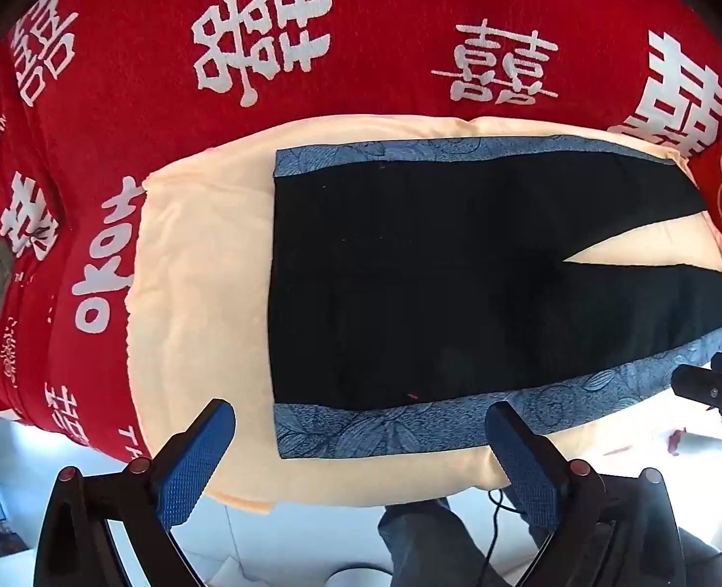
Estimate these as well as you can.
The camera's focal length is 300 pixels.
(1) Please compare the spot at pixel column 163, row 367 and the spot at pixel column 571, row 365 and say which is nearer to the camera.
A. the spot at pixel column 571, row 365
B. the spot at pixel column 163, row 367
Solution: A
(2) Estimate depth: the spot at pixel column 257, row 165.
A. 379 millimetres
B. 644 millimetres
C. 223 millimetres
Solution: A
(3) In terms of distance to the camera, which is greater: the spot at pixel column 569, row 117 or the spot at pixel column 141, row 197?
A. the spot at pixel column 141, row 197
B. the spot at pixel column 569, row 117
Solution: A
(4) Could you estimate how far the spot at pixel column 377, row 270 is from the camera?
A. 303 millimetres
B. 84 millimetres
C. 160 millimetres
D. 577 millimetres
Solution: A
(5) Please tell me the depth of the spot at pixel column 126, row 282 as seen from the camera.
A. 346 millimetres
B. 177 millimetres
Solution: A
